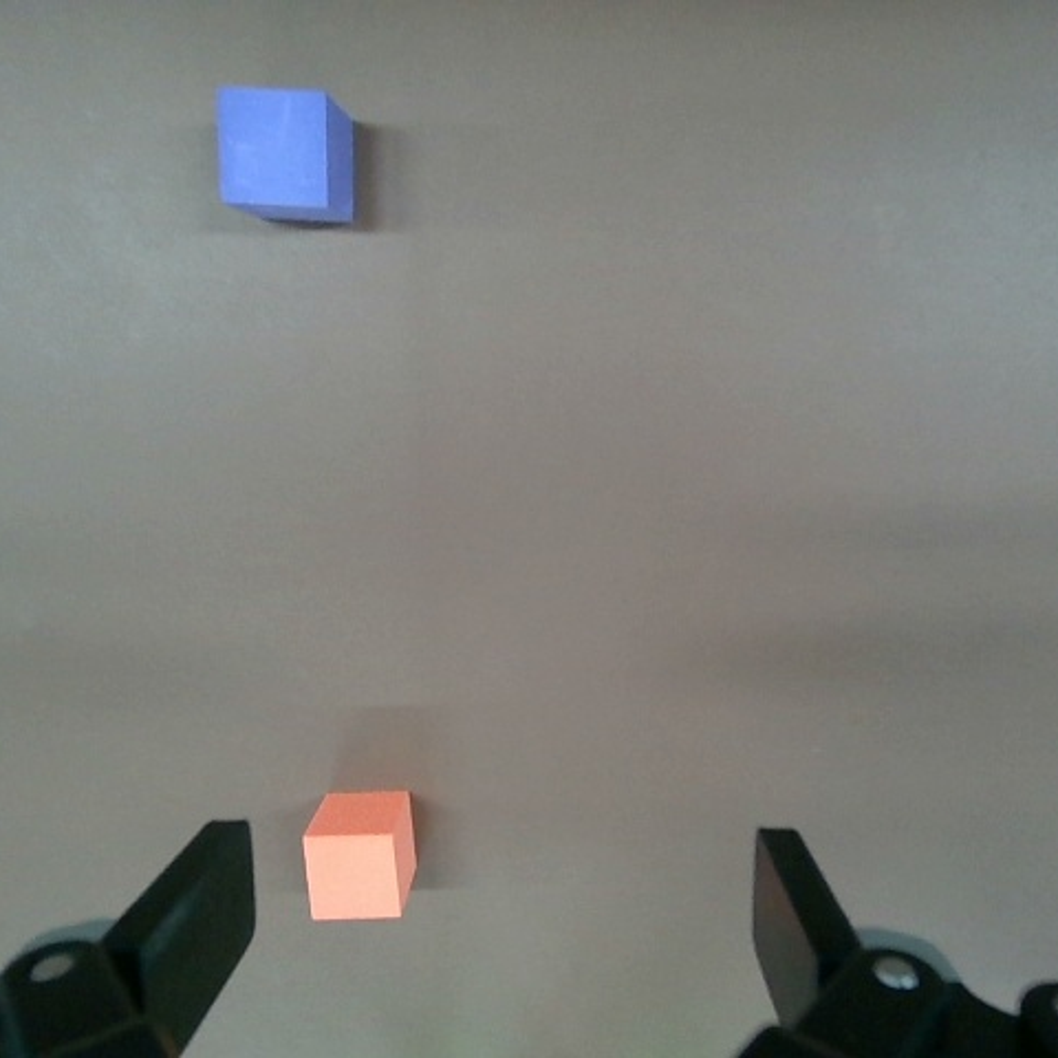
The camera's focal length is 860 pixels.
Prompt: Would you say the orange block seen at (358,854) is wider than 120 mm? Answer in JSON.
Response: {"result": false}

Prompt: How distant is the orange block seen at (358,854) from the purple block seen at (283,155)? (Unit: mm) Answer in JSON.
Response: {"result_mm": 431}

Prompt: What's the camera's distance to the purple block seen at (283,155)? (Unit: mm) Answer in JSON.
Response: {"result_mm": 466}

